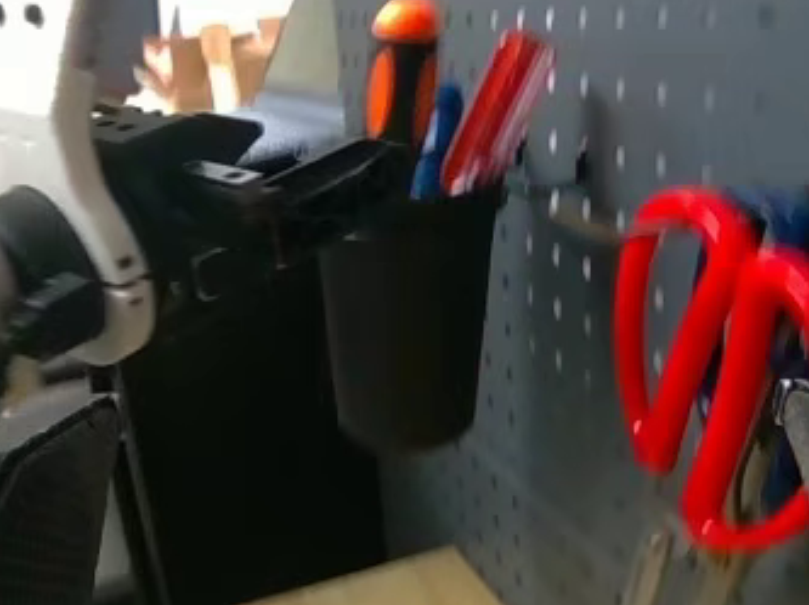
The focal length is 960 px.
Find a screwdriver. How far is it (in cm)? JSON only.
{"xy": [406, 30], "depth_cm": 36.9}
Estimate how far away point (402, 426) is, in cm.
40.4
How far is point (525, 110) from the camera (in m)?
0.370
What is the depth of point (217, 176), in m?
0.287
